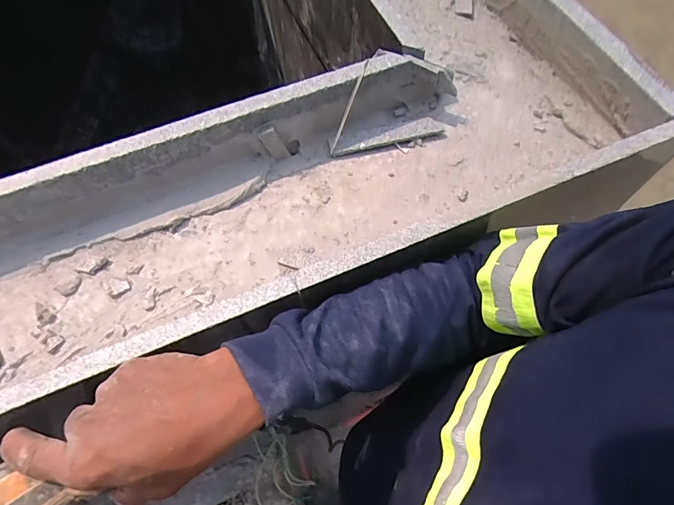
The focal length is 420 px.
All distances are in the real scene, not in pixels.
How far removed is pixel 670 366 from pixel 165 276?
0.391m

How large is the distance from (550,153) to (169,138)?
1.277ft

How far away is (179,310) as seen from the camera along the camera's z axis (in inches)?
15.62

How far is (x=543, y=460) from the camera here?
0.215 m

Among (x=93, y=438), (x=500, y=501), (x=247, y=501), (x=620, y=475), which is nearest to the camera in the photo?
(x=620, y=475)

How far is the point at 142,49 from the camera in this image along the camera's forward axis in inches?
56.55

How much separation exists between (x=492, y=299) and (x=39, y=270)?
416mm

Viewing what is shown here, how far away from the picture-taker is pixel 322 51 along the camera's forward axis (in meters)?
0.740

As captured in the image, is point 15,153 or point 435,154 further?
point 15,153

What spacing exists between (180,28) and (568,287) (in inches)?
59.74

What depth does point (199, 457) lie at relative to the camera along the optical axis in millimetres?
262

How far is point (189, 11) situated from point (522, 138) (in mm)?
1309

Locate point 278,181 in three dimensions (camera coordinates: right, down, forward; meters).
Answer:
(-0.061, -0.076, 0.455)

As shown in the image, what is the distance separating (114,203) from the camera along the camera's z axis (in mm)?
432

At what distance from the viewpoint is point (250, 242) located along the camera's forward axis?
425 mm

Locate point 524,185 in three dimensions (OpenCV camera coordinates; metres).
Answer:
(0.162, -0.058, 0.355)

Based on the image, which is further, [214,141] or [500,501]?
[214,141]

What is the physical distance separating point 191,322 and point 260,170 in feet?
0.658

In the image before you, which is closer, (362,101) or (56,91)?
(362,101)

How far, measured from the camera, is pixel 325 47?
0.716 metres

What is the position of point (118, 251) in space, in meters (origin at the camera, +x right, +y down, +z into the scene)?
(-0.213, -0.001, 0.426)

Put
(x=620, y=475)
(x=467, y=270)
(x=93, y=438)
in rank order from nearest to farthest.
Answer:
(x=620, y=475) → (x=93, y=438) → (x=467, y=270)

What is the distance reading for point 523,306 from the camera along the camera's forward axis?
0.298 metres
